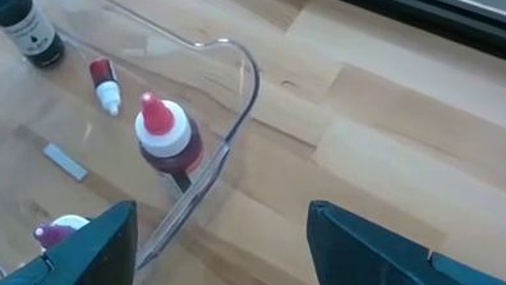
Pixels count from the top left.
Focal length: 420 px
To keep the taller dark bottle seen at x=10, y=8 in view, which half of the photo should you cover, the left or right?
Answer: Right.
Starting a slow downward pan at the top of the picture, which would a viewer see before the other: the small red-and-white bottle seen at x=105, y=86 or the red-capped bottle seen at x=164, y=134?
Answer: The small red-and-white bottle.
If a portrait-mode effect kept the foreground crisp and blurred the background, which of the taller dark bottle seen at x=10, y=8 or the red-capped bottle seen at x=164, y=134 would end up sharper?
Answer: The red-capped bottle.
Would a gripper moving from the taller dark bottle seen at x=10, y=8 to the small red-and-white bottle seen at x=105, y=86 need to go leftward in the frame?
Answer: No.
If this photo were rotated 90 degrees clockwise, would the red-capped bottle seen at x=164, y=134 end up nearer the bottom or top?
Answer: Top.
